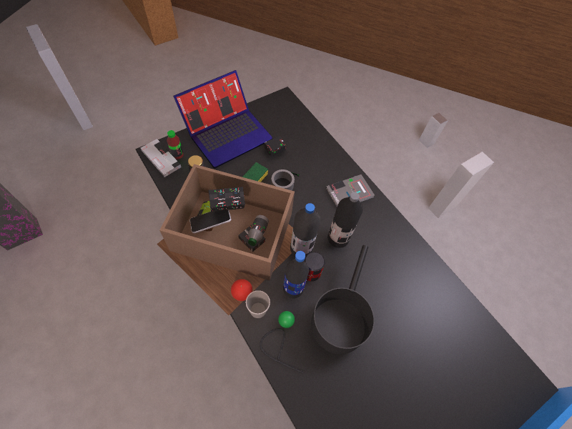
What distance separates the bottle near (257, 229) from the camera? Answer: ~4.7 feet
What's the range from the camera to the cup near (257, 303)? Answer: ~4.5 feet
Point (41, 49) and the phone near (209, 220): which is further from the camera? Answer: point (41, 49)
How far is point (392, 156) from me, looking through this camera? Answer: ~9.3 feet
